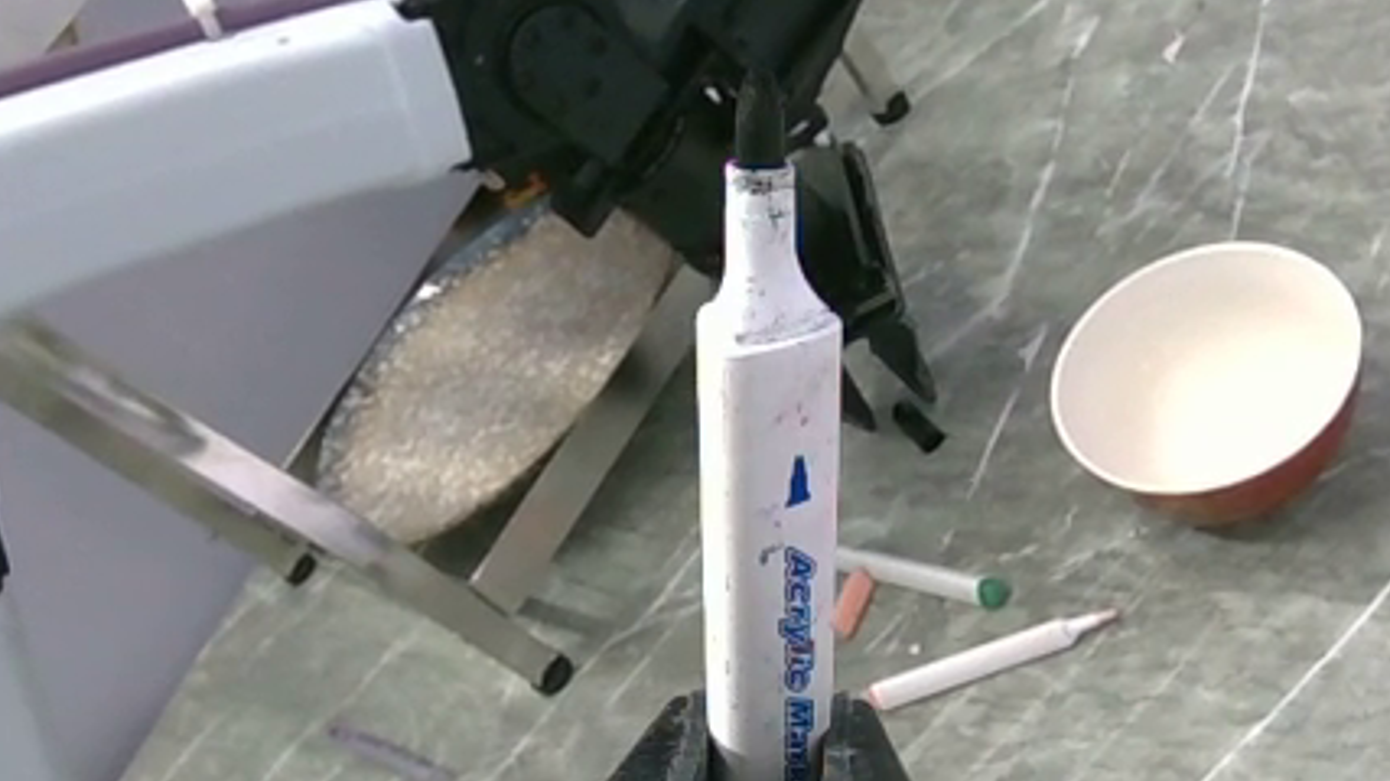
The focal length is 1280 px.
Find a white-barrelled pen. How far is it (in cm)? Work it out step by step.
Pixel: (766, 421)
Edges: (704, 574), (834, 574)
Size in pixels = 834 - 704 = 130 px
Real size ≈ 1.2 cm
Depth = focal length * real size / size in pixels = 1280 * 1.2 / 130 = 11.8 cm
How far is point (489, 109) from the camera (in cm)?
41.8
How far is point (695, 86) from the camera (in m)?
0.462
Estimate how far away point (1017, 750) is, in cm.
51.0
